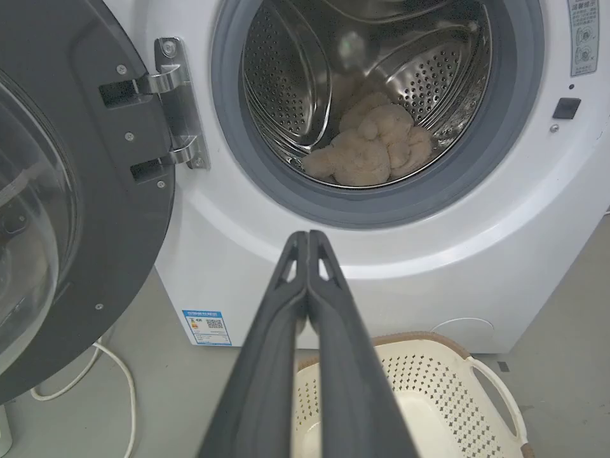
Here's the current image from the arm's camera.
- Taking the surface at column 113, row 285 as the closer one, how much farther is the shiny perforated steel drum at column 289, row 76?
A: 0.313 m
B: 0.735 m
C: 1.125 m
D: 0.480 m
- A
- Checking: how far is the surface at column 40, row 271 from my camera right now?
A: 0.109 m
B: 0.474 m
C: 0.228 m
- C
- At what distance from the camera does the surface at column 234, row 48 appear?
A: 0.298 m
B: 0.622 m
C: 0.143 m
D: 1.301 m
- A
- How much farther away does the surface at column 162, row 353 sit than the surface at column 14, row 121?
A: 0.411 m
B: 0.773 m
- A
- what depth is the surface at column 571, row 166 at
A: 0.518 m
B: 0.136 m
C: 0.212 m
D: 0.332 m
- D
